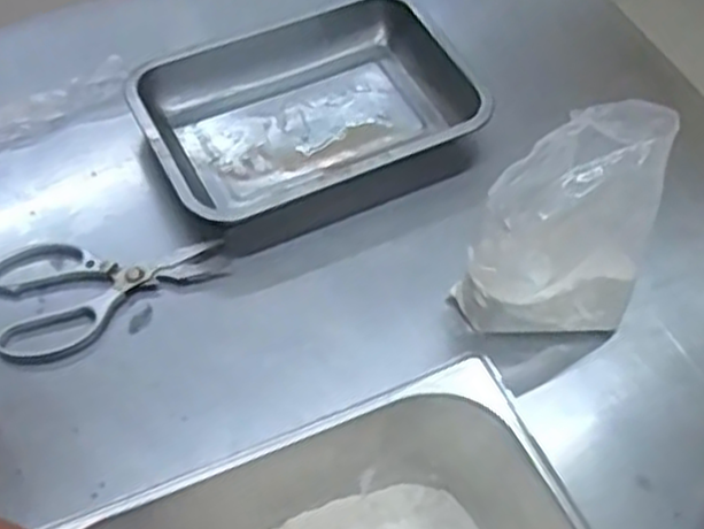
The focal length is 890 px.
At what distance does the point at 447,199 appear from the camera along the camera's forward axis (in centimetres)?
83.3

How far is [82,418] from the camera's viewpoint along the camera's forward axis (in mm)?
696

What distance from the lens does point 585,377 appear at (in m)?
0.744

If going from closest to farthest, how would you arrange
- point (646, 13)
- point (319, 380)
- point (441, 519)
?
point (441, 519), point (319, 380), point (646, 13)

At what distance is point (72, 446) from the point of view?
0.678m

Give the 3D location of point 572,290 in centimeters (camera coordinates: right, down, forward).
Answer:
(17.8, 2.1, 71.6)

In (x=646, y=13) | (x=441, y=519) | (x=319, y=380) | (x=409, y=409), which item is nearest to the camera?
(x=409, y=409)

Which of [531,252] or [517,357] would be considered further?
[517,357]

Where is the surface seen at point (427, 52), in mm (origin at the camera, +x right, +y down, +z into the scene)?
(78, -217, 916)

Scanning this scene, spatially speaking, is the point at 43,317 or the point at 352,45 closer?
the point at 43,317

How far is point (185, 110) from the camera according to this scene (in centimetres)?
86.2

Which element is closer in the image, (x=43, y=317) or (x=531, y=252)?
(x=531, y=252)

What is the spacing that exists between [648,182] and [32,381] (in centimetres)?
49.6

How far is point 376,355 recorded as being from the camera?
2.455 feet

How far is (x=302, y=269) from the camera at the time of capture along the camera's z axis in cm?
79.0

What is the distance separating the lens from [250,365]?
735mm

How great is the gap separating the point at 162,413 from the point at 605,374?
36.8cm

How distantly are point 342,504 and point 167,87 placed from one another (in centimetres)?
43.8

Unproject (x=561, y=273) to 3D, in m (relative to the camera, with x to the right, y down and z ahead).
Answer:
(0.160, 0.007, 0.677)

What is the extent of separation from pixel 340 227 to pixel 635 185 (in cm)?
27.8

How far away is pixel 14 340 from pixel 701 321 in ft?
1.910

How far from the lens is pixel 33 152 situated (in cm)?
84.2

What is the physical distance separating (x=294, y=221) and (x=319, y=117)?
0.457 ft
